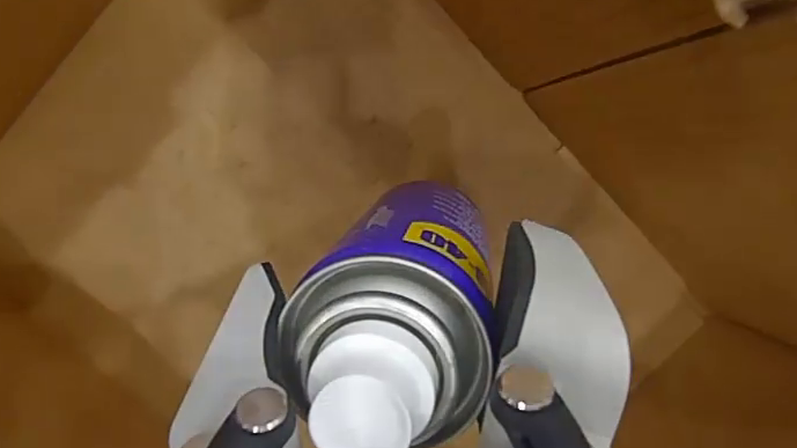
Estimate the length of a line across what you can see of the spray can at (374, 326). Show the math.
Actual size: about 4.0 cm
Endpoints: (279, 329), (491, 324)
Size in the image = sqrt((491 - 279)^2 + (329 - 324)^2) = 212 px
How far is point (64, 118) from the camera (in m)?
0.230
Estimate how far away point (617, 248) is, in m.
0.266
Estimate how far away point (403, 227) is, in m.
0.125
